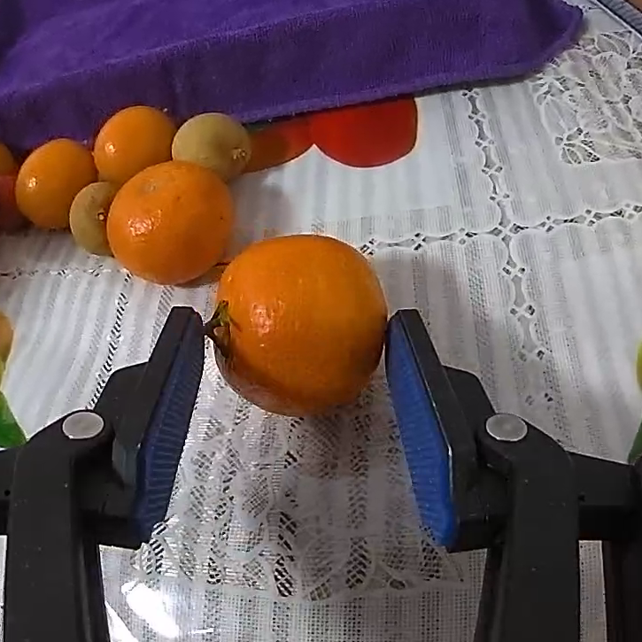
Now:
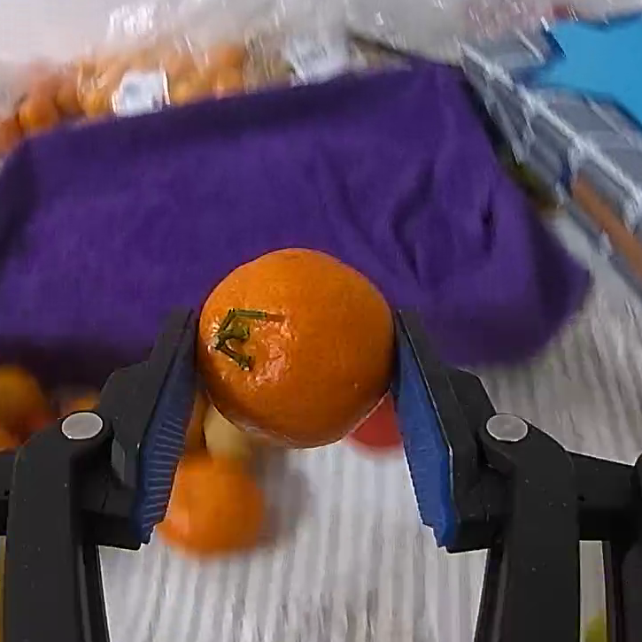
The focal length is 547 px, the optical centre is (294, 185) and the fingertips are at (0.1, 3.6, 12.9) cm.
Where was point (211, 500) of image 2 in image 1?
[177, 226]
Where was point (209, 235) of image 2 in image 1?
[191, 17]
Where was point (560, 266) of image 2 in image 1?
[549, 6]
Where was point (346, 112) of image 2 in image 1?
out of view
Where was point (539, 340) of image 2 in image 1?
[533, 60]
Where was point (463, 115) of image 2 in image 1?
out of view
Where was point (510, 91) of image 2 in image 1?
out of view
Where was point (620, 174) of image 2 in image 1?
out of view
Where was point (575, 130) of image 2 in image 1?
out of view
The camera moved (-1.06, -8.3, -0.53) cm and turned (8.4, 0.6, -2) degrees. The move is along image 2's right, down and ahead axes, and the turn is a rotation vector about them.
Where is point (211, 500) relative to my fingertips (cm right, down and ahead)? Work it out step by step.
Same point in image 1: (177, 226)
Lens distortion: too large to triangulate
Estimated depth ≈ 16.3 cm
Right of the camera ≈ -2.8 cm
Down from the camera ≈ 10.7 cm
From the fingertips = (right, down, depth) − fingertips = (-2.8, 10.7, 16.3) − (0.1, 3.6, 12.9) = (-2.9, 7.1, 3.4) cm
Is that point where the fingertips would close? no
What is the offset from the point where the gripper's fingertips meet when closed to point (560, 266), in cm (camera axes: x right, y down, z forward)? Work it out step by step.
Same point in image 1: (549, 6)
Lens distortion: too large to triangulate
Estimated depth ≈ 23.2 cm
Right of the camera ≈ 12.5 cm
Down from the camera ≈ 3.8 cm
From the fingertips = (right, down, depth) − fingertips = (12.5, 3.8, 23.2) − (0.1, 3.6, 12.9) = (12.4, 0.2, 10.3) cm
Is that point where the fingertips would close? no
